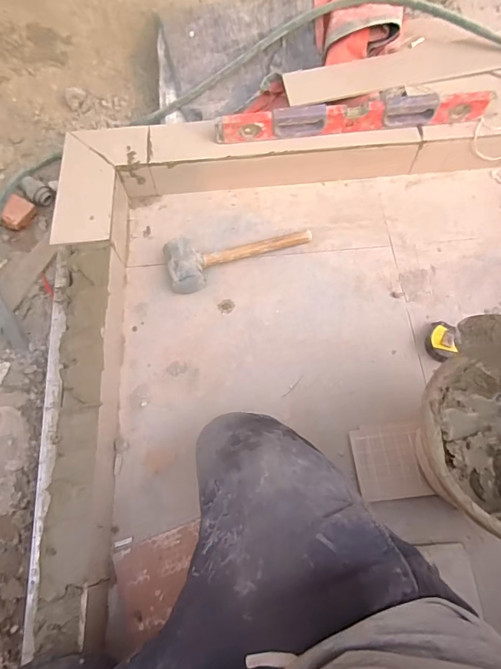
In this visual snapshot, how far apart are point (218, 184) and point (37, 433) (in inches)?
26.51

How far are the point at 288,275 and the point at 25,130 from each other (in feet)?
2.833

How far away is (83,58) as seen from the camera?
1.132 metres

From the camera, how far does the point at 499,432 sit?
2.183ft

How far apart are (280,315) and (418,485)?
1.308 feet

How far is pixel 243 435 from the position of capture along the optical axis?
567 mm

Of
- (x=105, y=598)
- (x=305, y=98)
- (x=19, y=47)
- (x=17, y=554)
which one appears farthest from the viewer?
(x=19, y=47)

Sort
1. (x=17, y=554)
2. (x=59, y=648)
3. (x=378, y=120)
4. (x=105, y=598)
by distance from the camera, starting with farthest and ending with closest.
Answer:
(x=378, y=120) → (x=17, y=554) → (x=105, y=598) → (x=59, y=648)

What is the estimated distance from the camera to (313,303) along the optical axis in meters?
0.850

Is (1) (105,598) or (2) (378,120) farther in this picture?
(2) (378,120)

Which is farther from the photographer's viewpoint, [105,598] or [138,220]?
[138,220]

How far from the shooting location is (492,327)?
0.497 metres

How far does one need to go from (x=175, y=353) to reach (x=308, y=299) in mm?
291

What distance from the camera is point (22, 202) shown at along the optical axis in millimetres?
1022

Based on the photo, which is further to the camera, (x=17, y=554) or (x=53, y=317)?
(x=53, y=317)

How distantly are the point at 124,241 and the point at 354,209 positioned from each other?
1.725 ft

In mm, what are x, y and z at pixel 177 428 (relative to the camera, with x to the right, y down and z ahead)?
(-137, 176, 778)

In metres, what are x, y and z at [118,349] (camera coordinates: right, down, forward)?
(-0.251, 0.028, 0.793)

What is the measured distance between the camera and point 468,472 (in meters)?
0.649

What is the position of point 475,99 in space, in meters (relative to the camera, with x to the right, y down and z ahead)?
(0.462, -0.483, 0.855)

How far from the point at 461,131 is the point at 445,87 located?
169mm

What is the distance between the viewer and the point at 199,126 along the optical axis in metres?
0.898

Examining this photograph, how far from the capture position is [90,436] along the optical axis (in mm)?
702
